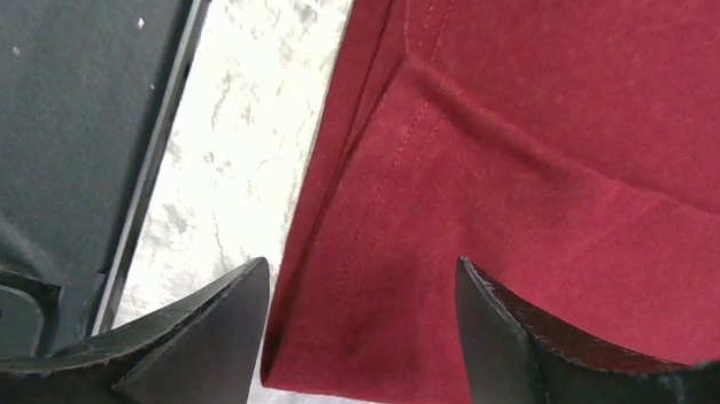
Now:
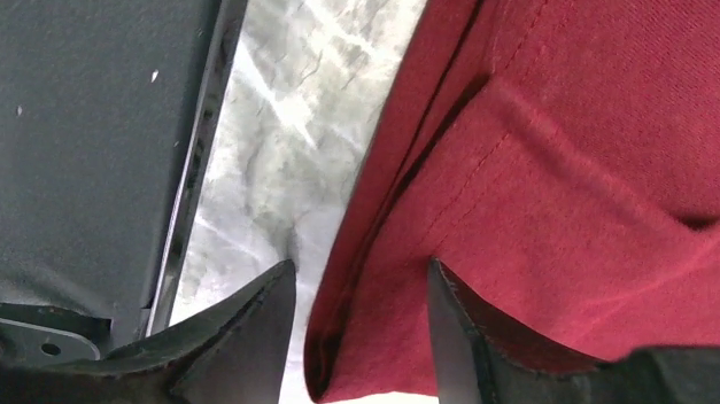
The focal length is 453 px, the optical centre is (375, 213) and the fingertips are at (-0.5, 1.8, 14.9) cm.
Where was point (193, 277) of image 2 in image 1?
[153, 234]
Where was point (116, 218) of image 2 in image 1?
[86, 165]
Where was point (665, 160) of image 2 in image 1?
[556, 100]
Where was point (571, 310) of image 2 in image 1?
[509, 271]
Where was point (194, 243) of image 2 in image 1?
[157, 194]
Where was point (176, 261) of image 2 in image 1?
[138, 218]
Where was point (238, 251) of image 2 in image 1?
[199, 205]
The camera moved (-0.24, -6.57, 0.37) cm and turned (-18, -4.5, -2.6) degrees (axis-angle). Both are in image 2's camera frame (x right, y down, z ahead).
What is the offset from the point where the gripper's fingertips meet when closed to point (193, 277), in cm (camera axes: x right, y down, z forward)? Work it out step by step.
Match in image 1: (153, 234)
Lens distortion: small
Without the rotation = (153, 234) rotated by (18, 4.5, 2.6) degrees = (191, 81)
Disparity in y = 81 - 277 = -196 px
Pixels from centre = 81 - 213 = -132 px
Depth = (focal length · move down - pixels from centre · move ahead) / disparity = (453 · (-6.57) - (-132) · 0.37) / (-196) = (-2976.21 - (-48.84)) / (-196) = -2927.37 / (-196) = 14.9 cm
Right of the camera = (x - centre x) · depth / focal length = (193 - 375) · 14.9 / 453 = -6.0 cm
Down from the camera = (y - centre y) · depth / focal length = (277 - 213) · 14.9 / 453 = 2.1 cm
From the fingertips = (right, down, depth) - fingertips = (-6.0, 2.1, 14.9) - (-0.5, 1.8, 14.9) = (-5.5, 0.3, 0.0) cm
Between the fingers? no
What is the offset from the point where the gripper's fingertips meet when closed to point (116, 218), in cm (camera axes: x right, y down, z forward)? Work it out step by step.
Match in image 1: (86, 165)
Lens distortion: small
Without the rotation = (86, 165) rotated by (18, 4.5, 2.6) degrees = (117, 4)
Disparity in y = 4 - 218 = -214 px
Pixels from centre = 4 - 213 = -209 px
Depth = (focal length · move down - pixels from centre · move ahead) / disparity = (453 · (-6.57) - (-209) · 0.37) / (-214) = (-2976.21 - (-77.33)) / (-214) = -2898.88 / (-214) = 13.5 cm
Right of the camera = (x - centre x) · depth / focal length = (116 - 375) · 13.5 / 453 = -7.7 cm
Down from the camera = (y - centre y) · depth / focal length = (218 - 213) · 13.5 / 453 = 0.1 cm
From the fingertips = (right, down, depth) - fingertips = (-7.7, 0.1, 13.5) - (-0.5, 1.8, 14.9) = (-7.2, -1.7, -1.4) cm
Between the fingers? no
